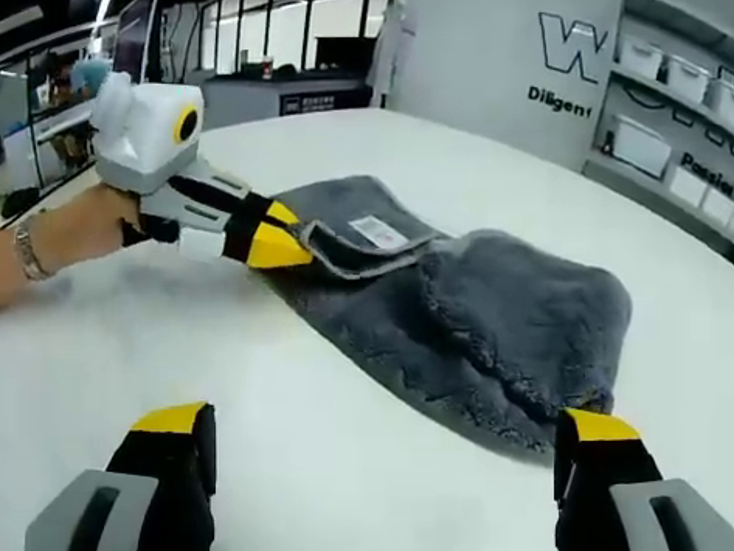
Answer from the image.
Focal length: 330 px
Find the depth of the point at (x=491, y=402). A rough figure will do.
around 17 cm

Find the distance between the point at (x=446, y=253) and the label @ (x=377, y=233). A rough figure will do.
around 10 cm

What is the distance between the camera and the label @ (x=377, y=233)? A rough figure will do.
around 30 cm

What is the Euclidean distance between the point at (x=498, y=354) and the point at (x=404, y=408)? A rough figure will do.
around 7 cm

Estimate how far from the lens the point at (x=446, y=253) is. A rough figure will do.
around 21 cm

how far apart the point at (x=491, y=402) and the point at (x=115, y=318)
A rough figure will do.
around 28 cm

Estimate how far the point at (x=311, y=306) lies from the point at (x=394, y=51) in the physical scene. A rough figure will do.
around 259 cm

